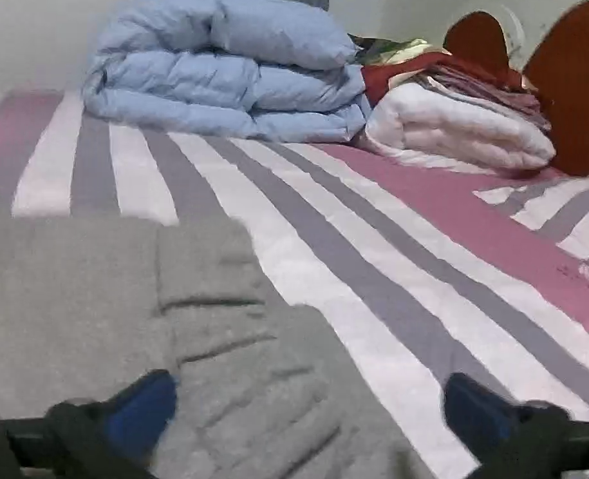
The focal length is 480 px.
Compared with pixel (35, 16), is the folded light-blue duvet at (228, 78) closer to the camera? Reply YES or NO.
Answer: YES
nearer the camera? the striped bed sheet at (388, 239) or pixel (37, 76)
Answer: The striped bed sheet at (388, 239)
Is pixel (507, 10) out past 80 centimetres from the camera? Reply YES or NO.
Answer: YES
